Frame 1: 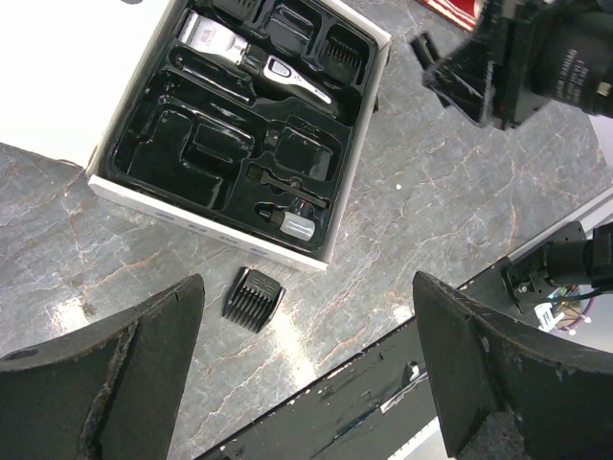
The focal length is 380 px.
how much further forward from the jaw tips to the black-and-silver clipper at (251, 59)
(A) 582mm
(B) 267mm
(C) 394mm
B
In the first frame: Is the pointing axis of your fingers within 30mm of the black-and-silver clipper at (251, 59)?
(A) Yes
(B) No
B
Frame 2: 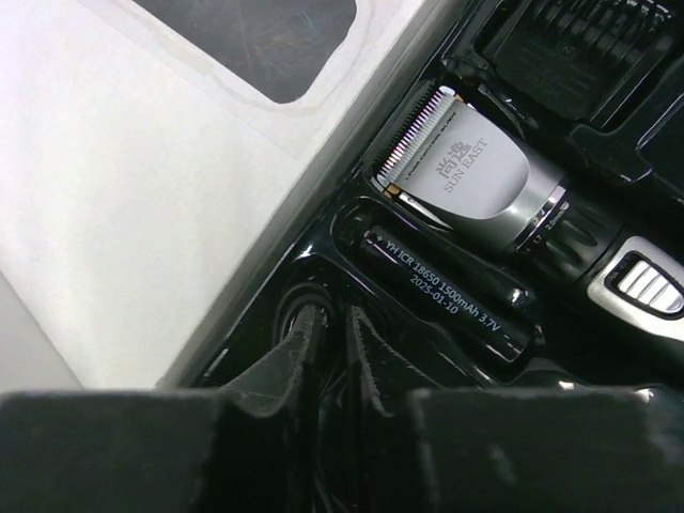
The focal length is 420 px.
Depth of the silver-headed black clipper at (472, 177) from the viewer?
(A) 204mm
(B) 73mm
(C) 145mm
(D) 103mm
C
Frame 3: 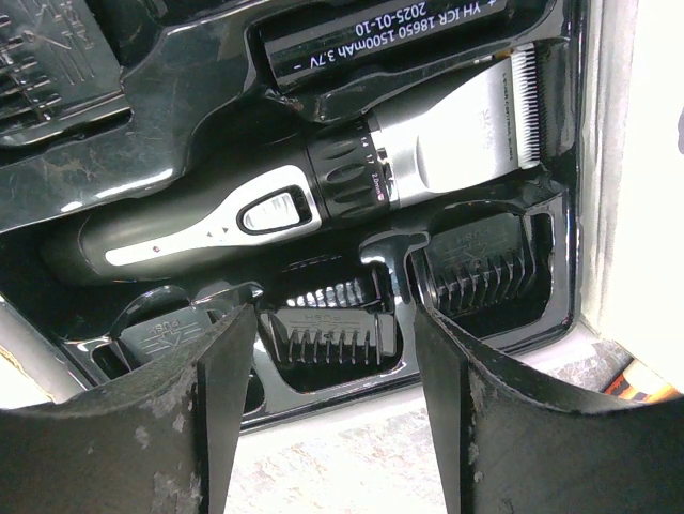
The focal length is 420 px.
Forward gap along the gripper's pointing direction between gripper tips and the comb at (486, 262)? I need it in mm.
20mm
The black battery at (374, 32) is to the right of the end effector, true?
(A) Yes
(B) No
A
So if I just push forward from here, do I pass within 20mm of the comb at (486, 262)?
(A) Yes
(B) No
B
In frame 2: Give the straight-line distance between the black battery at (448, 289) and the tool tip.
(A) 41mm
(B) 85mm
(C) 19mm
A
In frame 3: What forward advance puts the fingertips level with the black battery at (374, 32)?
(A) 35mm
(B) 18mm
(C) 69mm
A
